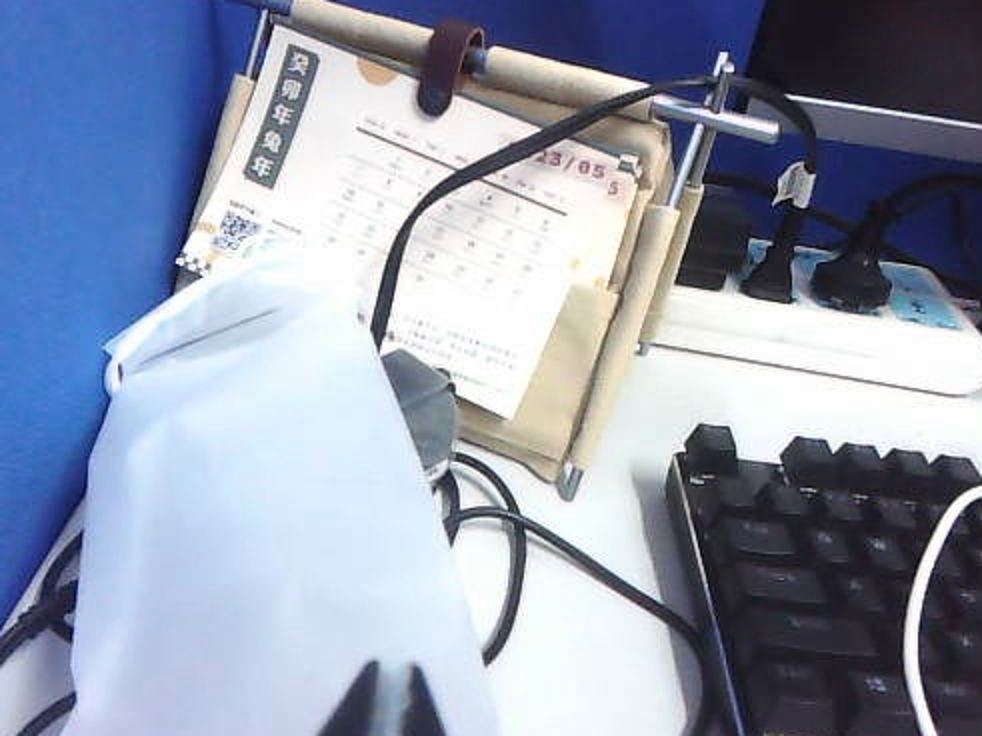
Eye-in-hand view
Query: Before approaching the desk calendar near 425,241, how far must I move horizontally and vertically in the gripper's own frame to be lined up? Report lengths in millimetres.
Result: Left by 16mm / down by 71mm.
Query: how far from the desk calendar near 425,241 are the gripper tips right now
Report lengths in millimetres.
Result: About 277mm.
